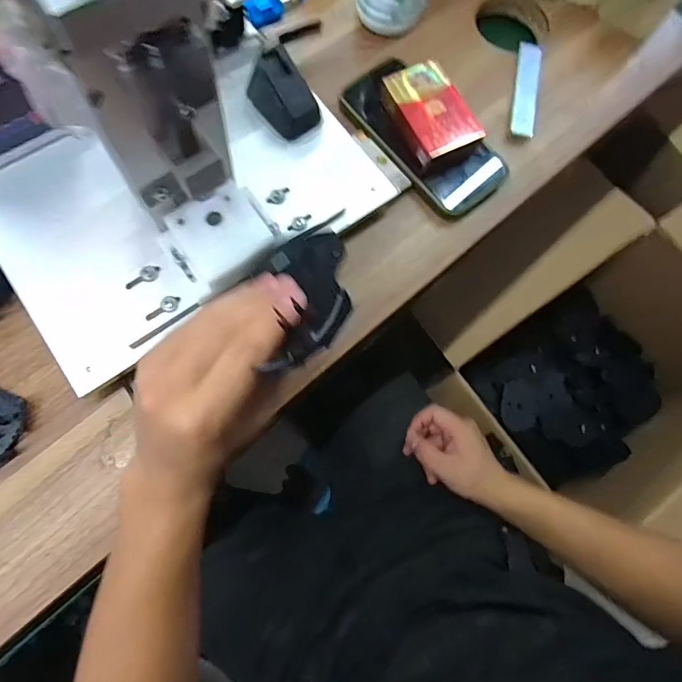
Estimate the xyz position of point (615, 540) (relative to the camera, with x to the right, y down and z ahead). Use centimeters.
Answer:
(25.4, 18.6, 44.3)

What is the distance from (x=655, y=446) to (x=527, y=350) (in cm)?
48.1

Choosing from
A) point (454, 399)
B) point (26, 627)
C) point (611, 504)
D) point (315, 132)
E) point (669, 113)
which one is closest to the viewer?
point (26, 627)

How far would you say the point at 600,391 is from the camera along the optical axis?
40.12 inches

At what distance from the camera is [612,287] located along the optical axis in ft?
3.558

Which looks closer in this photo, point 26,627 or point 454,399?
point 26,627

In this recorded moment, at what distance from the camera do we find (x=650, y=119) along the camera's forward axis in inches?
36.51

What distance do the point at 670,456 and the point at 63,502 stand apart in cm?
138.0

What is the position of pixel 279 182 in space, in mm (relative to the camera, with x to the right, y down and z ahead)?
(-54, -135, 362)

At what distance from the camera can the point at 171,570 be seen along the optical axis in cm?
25.7

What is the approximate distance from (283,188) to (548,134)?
283 mm

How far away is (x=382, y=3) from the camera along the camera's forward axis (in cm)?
41.5

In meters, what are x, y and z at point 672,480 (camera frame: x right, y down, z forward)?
(0.854, 0.358, 1.234)

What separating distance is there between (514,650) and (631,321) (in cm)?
95.2

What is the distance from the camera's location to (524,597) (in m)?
0.418

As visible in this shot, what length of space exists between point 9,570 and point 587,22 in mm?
728

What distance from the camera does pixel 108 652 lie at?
0.250m

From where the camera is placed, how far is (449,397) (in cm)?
76.2

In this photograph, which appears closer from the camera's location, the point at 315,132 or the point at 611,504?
the point at 315,132

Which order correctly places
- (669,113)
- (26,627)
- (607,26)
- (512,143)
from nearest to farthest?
(26,627) < (512,143) < (607,26) < (669,113)

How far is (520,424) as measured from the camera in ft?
3.207

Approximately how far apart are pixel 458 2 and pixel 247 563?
26.58 inches

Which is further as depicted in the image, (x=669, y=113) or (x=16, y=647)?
(x=669, y=113)
